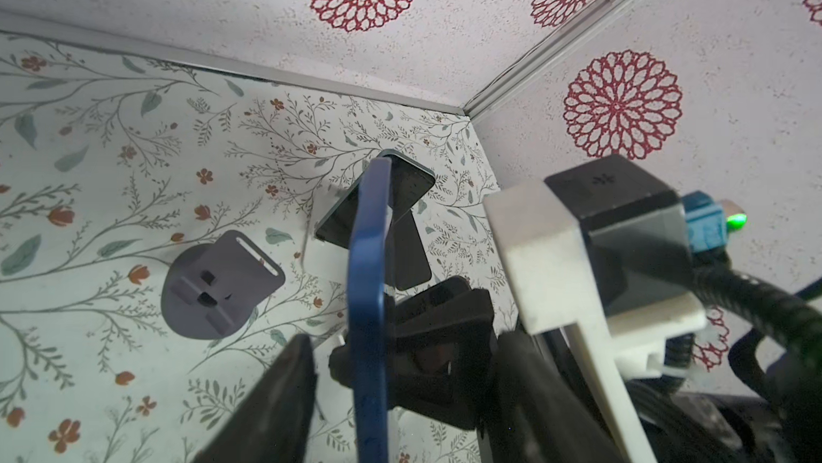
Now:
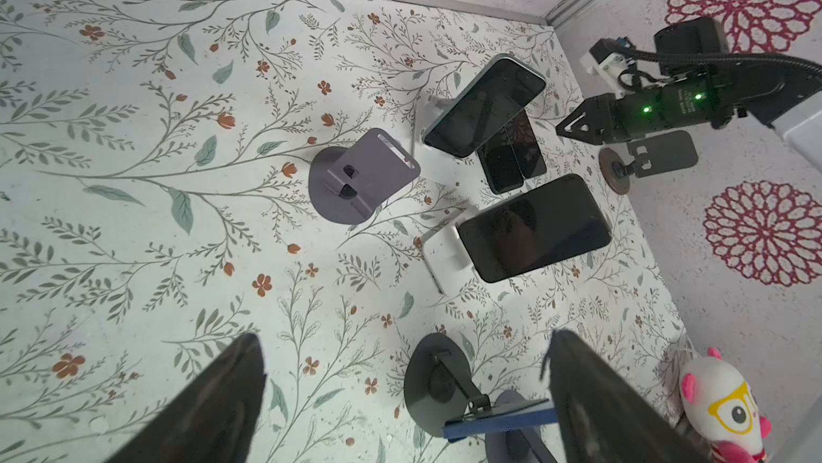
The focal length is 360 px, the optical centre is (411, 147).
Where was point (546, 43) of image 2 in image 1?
[461, 132]
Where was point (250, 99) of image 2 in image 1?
[101, 190]
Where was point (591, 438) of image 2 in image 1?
on the gripper
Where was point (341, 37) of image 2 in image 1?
[235, 122]
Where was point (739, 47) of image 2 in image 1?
[624, 144]
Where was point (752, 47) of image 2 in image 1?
[633, 145]
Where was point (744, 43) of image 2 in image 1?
[627, 141]
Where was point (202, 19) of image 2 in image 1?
[57, 98]
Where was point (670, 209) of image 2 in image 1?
hidden
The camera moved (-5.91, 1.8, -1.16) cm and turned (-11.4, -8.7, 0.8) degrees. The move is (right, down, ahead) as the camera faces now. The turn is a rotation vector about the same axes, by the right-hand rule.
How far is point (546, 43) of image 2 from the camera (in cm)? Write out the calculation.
Same point in image 1: (461, 132)
Lens distortion: small
With the camera's turn undone = (461, 132) rotated by (11.4, 8.7, -0.8) degrees = (520, 56)
Shift in x = 520 - 546 = -26 px
Pixels from centre = 520 - 411 = 109 px
Depth = (focal length * move right - pixels from centre * move ahead) / shift = (360 * (-5.91) - 109 * (-1.16)) / (-26) = (-2127.6 - (-126.44)) / (-26) = -2001.16 / (-26) = 77.0 cm
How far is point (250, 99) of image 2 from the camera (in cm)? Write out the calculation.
Same point in image 1: (101, 190)
Lens distortion: small
With the camera's turn undone = (101, 190) rotated by (11.4, 8.7, -0.8) degrees = (187, 121)
Shift in x = 187 - 250 = -63 px
Pixels from centre = 187 - 411 = -224 px
Depth = (focal length * move right - pixels from centre * move ahead) / shift = (360 * (-5.91) - (-224) * (-1.16)) / (-63) = (-2127.6 - 259.84) / (-63) = -2387.44 / (-63) = 37.9 cm
